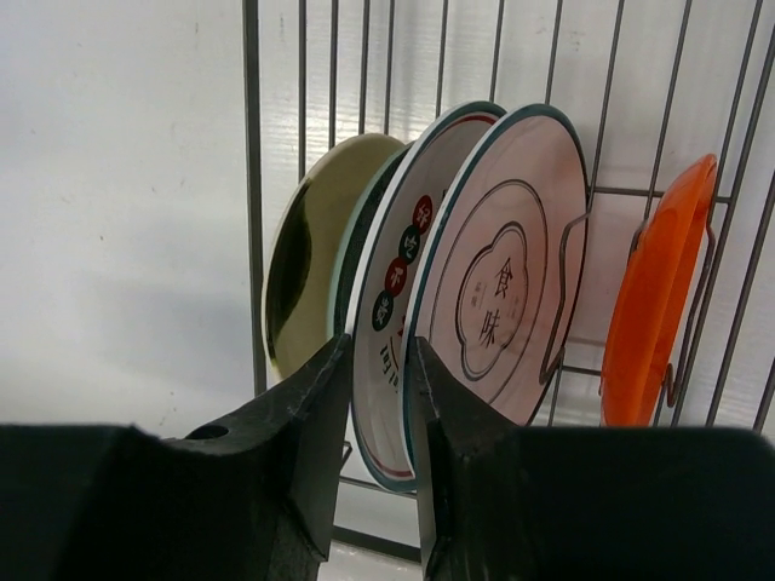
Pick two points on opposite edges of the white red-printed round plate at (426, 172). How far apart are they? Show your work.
Physical size: about 13.3 cm
Opposite edges: (365, 462), (449, 110)
Size in pixels = sqrt((449 - 365)^2 + (462 - 110)^2) = 362 px
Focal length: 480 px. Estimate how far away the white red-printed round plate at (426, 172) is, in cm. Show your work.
Distance = focal length * physical size / size in pixels = 480 * 13.3 / 362 = 17.6 cm
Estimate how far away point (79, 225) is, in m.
0.388
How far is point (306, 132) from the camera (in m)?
0.318
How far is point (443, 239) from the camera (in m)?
0.165
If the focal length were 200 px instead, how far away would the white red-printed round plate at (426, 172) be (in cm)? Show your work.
Distance = focal length * physical size / size in pixels = 200 * 13.3 / 362 = 7.3 cm
